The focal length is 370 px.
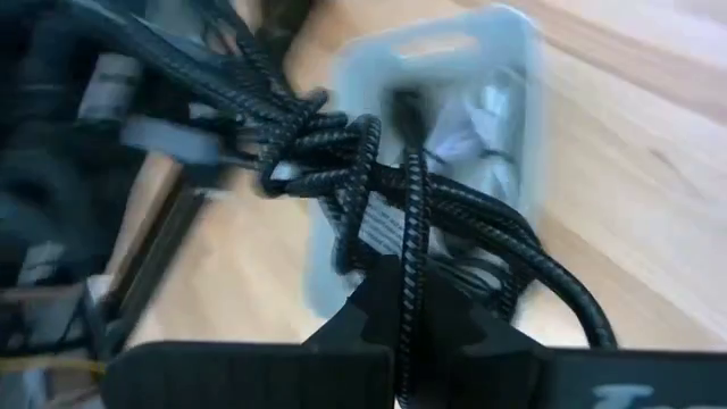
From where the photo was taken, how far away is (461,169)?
27.7cm

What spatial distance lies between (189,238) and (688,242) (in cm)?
53.5

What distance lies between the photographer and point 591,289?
227 mm

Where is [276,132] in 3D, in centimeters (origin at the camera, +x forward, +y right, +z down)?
(11.2, -2.7, -2.3)

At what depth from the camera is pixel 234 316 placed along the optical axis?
435 mm

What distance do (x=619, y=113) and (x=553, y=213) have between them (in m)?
0.074

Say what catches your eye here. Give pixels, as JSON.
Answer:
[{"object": "black braided USB-C cable", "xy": [365, 168]}]

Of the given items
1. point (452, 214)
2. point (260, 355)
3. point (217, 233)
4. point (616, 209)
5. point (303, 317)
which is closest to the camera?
point (260, 355)

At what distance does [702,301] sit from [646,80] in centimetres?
13.3

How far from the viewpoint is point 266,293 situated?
1.335 ft

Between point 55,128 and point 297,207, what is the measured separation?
0.754ft

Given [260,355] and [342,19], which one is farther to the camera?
[342,19]

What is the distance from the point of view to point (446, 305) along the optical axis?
0.072m

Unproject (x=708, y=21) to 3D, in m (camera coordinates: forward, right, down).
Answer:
(0.210, 0.197, -0.108)

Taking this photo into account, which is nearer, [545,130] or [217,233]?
[545,130]

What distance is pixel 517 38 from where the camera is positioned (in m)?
0.216

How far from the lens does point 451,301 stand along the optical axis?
74 millimetres

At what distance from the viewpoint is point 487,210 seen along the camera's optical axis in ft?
0.344
